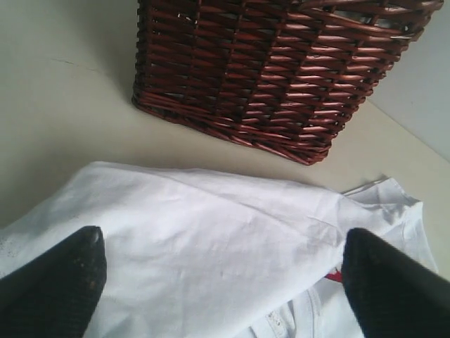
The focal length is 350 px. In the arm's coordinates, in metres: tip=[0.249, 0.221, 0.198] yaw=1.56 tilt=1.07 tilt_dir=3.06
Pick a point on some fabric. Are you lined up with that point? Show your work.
Fabric: at (209, 249)
Spot straight below the gripper: below the image
Error right in the image ≈ 0.017 m
Error up in the image ≈ 0.082 m
Image right, in the arm's axes = (cos(yaw), sin(yaw)) = (cos(1.56), sin(1.56)) = (0.011, 1.000)
Image up, in the arm's axes = (-sin(yaw), cos(yaw)) = (-1.000, 0.011)
Move = error right × image right + error up × image up = 0.017 × (0.011, 1.000) + 0.082 × (-1.000, 0.011) = (-0.082, 0.018) m
Goal = tip + move = (0.249, 0.221) + (-0.082, 0.018) = (0.167, 0.239) m
Length of the move = √((-0.082)² + 0.018²) = 0.084 m
Lined up (within 0.02 m)? 0.084 ≥ 0.02, so no
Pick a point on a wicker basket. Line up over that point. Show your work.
Wicker basket: at (271, 75)
Spot straight below the gripper: below the image
Error right in the image ≈ 0.065 m
Error up in the image ≈ 0.243 m
Image right, in the arm's axes = (cos(yaw), sin(yaw)) = (cos(1.56), sin(1.56)) = (0.011, 1.000)
Image up, in the arm's axes = (-sin(yaw), cos(yaw)) = (-1.000, 0.011)
Move = error right × image right + error up × image up = 0.065 × (0.011, 1.000) + 0.243 × (-1.000, 0.011) = (-0.242, 0.068) m
Goal = tip + move = (0.249, 0.221) + (-0.242, 0.068) = (0.007, 0.289) m
Length of the move = √((-0.242)² + 0.068²) = 0.251 m
Lined up already (within 0.02 m)? 0.251 ≥ 0.02, so no
